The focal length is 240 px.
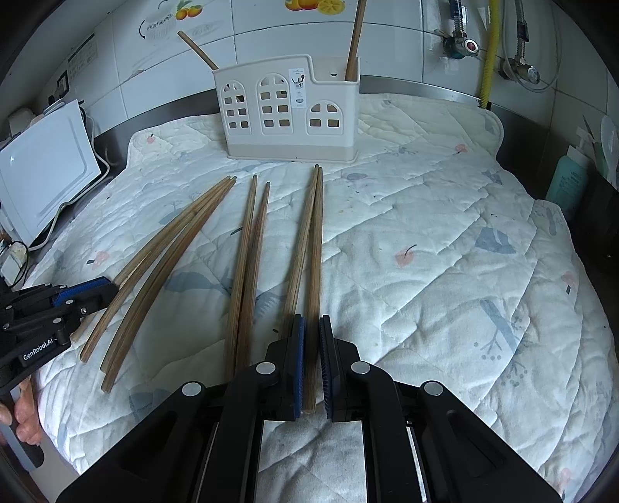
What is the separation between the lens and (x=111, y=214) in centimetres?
24.8

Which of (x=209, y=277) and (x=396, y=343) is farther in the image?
(x=209, y=277)

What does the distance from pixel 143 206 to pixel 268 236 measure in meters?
0.196

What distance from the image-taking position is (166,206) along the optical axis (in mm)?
234

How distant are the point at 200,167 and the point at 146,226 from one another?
5.63 inches

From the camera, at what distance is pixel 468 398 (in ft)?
0.285

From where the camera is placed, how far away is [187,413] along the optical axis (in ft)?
0.181

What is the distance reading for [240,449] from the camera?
45mm

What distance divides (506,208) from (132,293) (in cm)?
37.7

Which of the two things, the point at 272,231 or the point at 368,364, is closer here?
the point at 368,364

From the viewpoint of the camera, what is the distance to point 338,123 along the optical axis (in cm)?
24.5

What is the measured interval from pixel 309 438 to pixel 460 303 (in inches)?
4.59

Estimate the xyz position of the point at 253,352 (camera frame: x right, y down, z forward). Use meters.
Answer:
(-0.029, 0.047, 0.118)

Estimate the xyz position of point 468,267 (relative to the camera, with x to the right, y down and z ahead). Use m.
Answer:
(0.117, 0.003, 0.147)

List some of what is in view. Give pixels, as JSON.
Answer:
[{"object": "white appliance", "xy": [43, 166]}, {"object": "teal bottle", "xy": [567, 182]}, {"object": "yellow pipe", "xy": [491, 47]}]

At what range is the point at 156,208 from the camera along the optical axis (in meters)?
0.234

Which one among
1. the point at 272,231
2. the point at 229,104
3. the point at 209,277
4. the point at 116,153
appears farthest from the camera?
the point at 116,153

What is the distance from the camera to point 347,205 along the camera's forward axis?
8.15 inches
